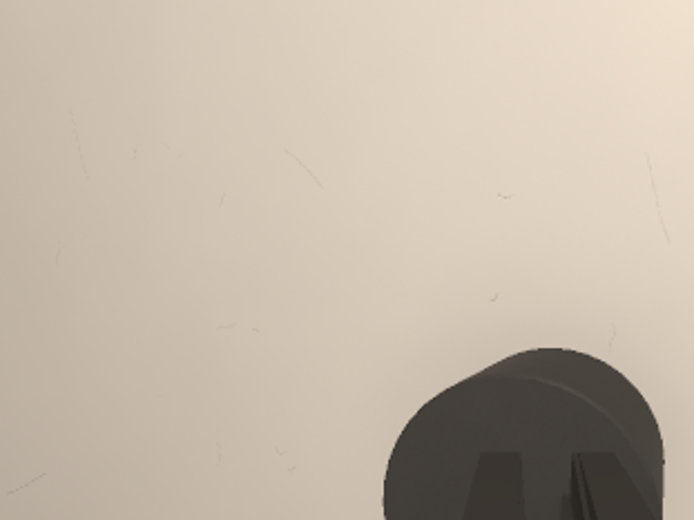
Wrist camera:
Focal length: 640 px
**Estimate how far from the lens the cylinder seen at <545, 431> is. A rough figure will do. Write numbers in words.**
five inches

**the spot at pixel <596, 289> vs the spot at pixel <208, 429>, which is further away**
the spot at pixel <208, 429>

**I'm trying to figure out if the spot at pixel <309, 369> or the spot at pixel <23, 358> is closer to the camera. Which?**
the spot at pixel <309, 369>

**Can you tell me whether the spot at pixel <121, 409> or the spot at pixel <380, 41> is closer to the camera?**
the spot at pixel <380, 41>

